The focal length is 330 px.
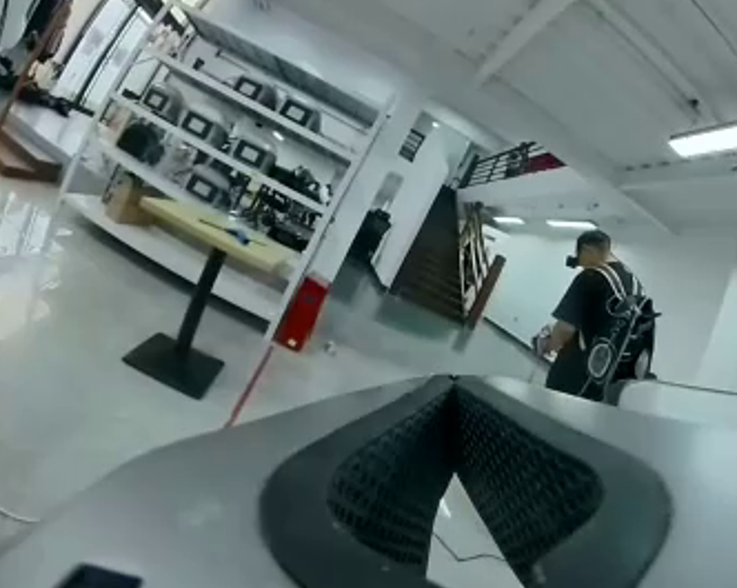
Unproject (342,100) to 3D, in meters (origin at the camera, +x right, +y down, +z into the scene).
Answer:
(-0.262, -1.542, 2.459)

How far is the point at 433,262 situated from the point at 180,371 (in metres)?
4.601

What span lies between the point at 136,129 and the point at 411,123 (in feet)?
7.496

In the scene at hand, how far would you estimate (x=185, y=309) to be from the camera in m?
2.233

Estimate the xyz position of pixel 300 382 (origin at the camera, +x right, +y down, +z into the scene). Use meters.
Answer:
(-0.420, 0.549, 2.147)

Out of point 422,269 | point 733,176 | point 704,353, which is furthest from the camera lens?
point 422,269

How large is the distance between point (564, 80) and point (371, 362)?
2.897m

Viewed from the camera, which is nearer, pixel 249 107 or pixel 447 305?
pixel 249 107

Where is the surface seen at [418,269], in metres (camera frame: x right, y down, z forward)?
(0.803, -0.386, 5.456)

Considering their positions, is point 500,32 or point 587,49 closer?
point 587,49

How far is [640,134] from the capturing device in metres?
2.094

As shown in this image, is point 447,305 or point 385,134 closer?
point 385,134

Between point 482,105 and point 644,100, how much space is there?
1.529 m

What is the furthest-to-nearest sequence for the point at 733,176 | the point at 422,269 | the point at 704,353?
the point at 422,269
the point at 704,353
the point at 733,176

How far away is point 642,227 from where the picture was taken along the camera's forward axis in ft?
11.874

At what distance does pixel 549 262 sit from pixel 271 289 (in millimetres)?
4723

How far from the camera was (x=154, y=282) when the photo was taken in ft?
7.625

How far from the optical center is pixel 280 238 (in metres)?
2.629

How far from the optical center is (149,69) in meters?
4.650

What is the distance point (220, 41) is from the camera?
2.344m

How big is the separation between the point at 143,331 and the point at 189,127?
145.5 cm

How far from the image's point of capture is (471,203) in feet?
21.457

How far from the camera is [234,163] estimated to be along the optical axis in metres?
2.192
